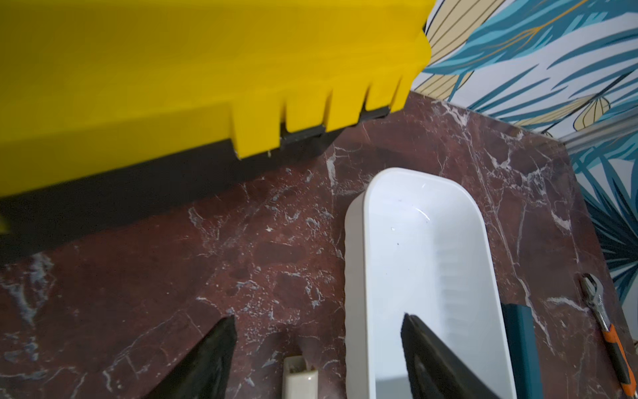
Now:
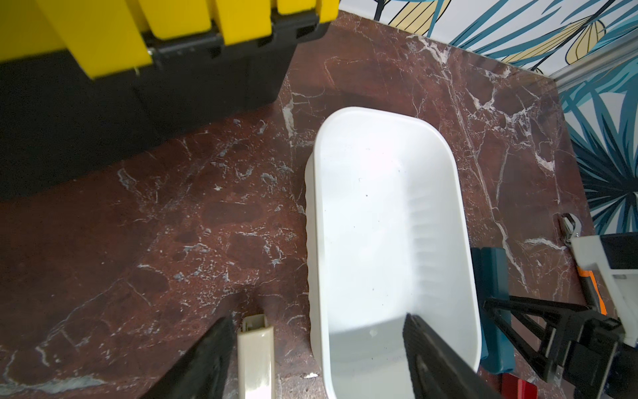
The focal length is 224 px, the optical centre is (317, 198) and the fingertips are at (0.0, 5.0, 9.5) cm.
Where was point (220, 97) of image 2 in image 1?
[286, 154]
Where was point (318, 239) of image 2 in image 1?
[366, 285]
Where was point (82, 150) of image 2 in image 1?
[175, 194]
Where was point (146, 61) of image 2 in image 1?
[275, 146]
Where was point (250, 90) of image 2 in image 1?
[308, 148]
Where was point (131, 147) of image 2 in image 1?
[206, 191]
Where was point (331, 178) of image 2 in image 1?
[374, 228]
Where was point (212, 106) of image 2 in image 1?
[277, 160]
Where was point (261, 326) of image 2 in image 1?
[303, 368]
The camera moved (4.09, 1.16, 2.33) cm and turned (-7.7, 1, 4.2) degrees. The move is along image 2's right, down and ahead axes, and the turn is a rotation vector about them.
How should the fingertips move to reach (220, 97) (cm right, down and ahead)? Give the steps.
Same point in image 1: (286, 154)
Lens distortion: small
With the camera's turn undone = (286, 154) rotated by (7.7, -1, -4.2) degrees = (276, 124)
Parallax in x = 276 - 220 = 56 px
Pixels from centre = 276 - 317 = -41 px
Depth = (focal length × move right - pixels from centre × move ahead) / parallax = (224 × 4.09 - (-41) × 2.33) / 56 = (916.16 - (-95.53)) / 56 = 1011.69 / 56 = 18.1 cm
Right of the camera ≈ -7.8 cm
Down from the camera ≈ -7.6 cm
Offset = (right, down, depth) - fingertips = (-7.8, -7.6, 18.1) - (0.0, 5.0, 9.5) = (-7.8, -12.6, 8.6) cm
Would closing now pinch that exact spot? no
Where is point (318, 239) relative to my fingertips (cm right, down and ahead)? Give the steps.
Same point in image 1: (366, 285)
Lens distortion: small
With the camera's turn undone = (366, 285) rotated by (7.7, -1, -4.2) degrees = (365, 248)
Parallax in x = 365 - 318 = 47 px
Pixels from centre = 365 - 317 = 48 px
Depth = (focal length × move right - pixels from centre × move ahead) / parallax = (224 × 4.09 - 48 × 2.33) / 47 = (916.16 - 111.84) / 47 = 804.32 / 47 = 17.1 cm
Right of the camera ≈ 0.1 cm
Down from the camera ≈ 2.9 cm
Offset = (right, down, depth) - fingertips = (0.1, 2.9, 17.1) - (0.0, 5.0, 9.5) = (0.1, -2.1, 7.6) cm
Would closing now pinch that exact spot? no
